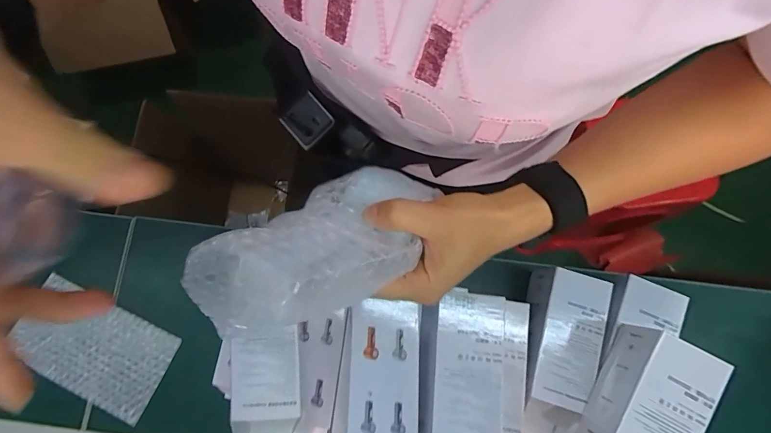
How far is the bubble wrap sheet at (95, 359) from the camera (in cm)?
52.4
